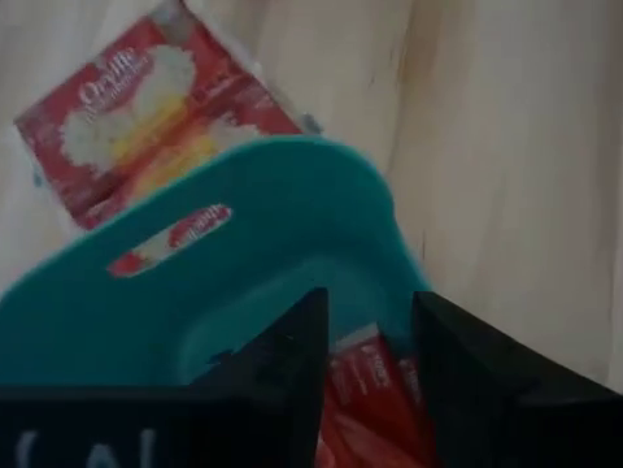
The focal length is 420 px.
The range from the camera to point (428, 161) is 26.5 centimeters.
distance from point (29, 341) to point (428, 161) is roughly 22.9 centimeters
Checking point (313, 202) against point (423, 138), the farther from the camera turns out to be point (423, 138).
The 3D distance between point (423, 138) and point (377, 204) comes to 11.4 centimeters.
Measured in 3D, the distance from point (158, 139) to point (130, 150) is 2.1 centimeters.
